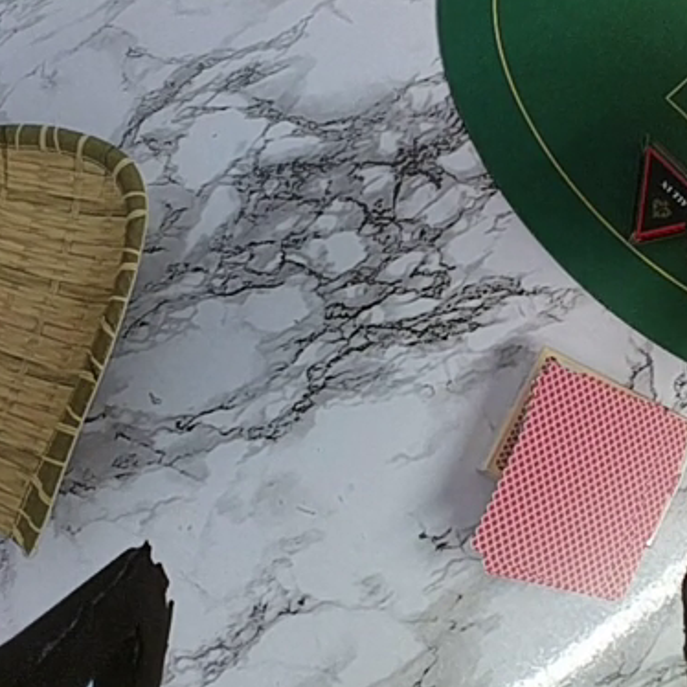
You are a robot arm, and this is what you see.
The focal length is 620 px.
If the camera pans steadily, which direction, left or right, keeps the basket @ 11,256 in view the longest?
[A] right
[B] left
B

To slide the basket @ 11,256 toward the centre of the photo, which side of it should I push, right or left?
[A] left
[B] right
A

